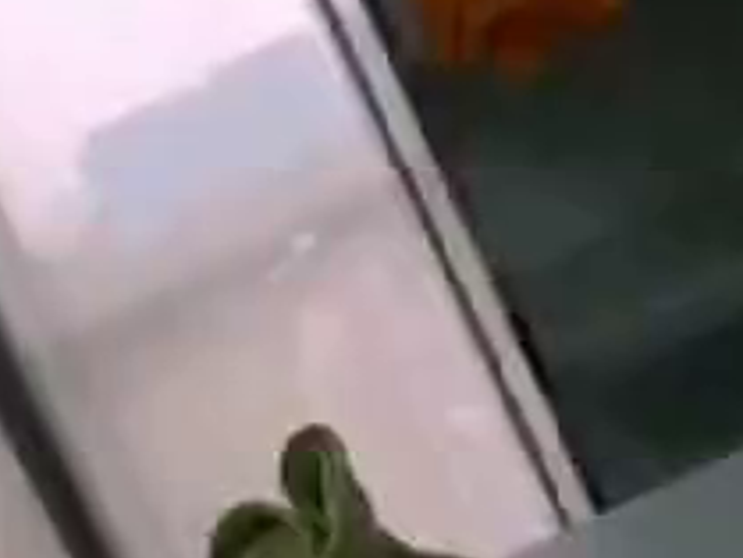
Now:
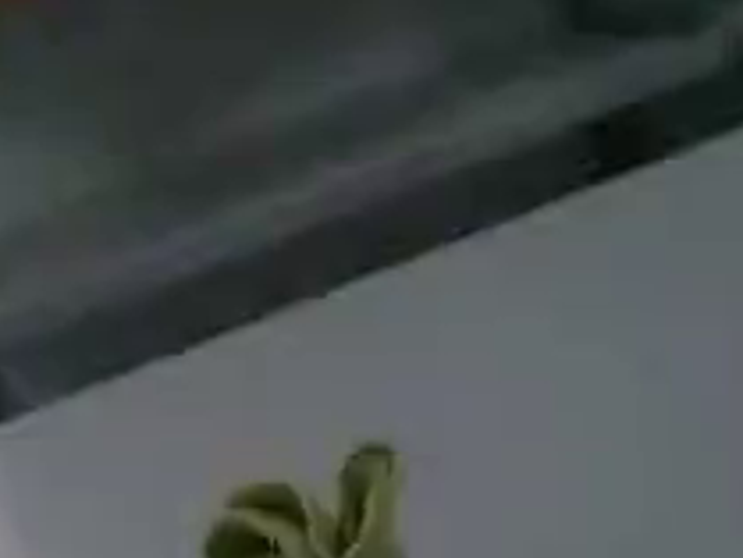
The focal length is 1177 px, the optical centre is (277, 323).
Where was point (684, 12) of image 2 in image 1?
out of view
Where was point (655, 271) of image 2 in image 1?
out of view
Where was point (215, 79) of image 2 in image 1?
out of view
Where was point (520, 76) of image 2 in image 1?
out of view
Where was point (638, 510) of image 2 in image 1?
out of view
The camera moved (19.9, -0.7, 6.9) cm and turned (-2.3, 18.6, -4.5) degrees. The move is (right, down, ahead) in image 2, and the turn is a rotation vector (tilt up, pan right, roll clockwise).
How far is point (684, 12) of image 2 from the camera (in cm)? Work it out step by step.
In image 1: out of view, so can't triangulate
Estimated depth: about 142.2 cm
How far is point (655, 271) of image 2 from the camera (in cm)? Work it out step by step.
In image 1: out of view, so can't triangulate
Estimated depth: about 53.8 cm
